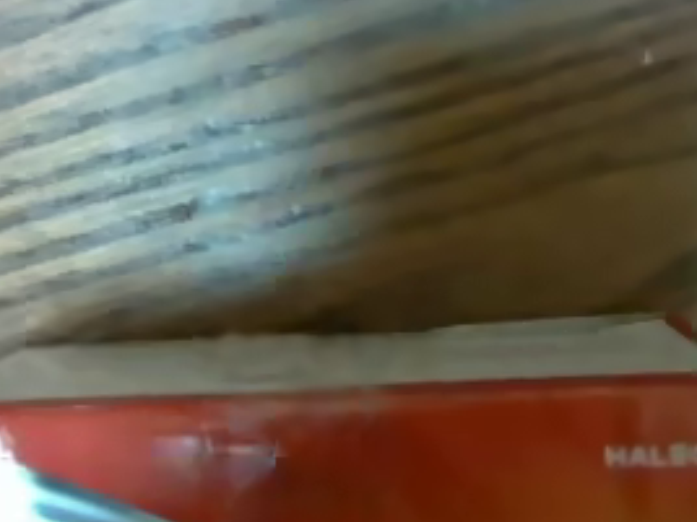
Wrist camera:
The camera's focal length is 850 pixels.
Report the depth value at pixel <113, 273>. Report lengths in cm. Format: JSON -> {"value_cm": 9.2}
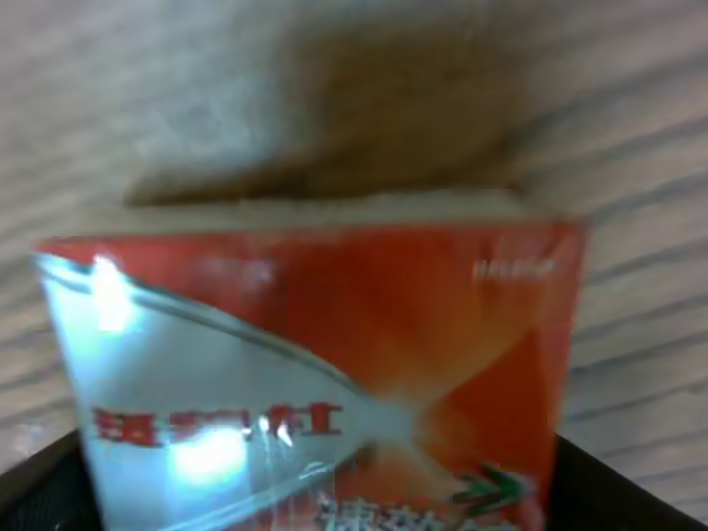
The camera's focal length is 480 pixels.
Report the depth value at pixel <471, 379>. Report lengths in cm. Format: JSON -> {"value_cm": 6.4}
